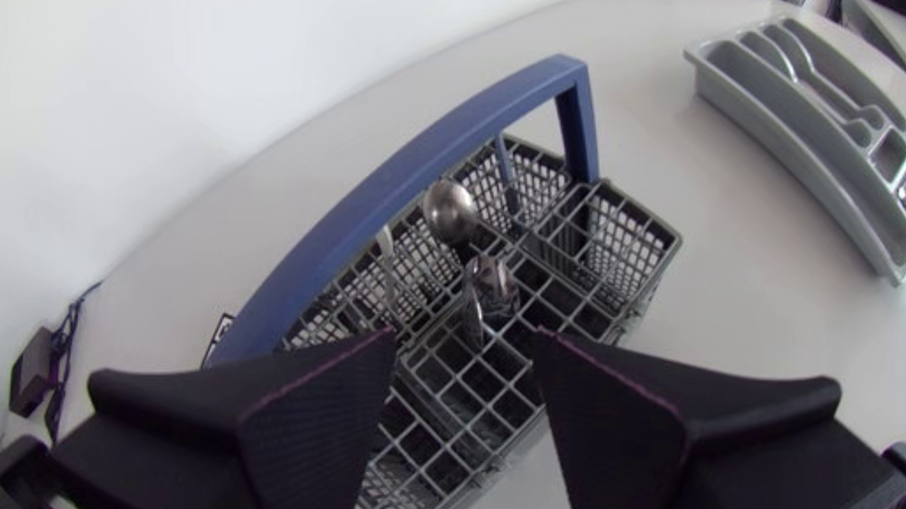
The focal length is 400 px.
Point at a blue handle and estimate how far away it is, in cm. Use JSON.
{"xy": [404, 168], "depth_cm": 13.1}
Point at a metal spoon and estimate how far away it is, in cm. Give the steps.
Pixel: (450, 213)
Opposite edges: (436, 236), (471, 202)
Apparent size = √((471 - 436)² + (236 - 202)²) = 49 px
Real size ≈ 2.7 cm
Depth = focal length · real size / apparent size = 400 · 2.7 / 49 = 22.0 cm
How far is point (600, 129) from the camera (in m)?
0.414
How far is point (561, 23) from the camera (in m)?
0.559
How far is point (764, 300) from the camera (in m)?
0.270
